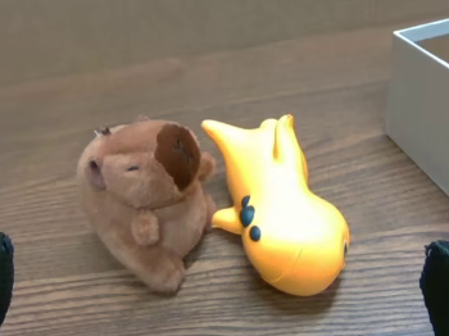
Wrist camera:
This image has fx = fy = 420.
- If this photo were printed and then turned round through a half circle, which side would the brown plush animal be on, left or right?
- right
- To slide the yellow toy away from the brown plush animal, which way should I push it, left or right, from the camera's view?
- right
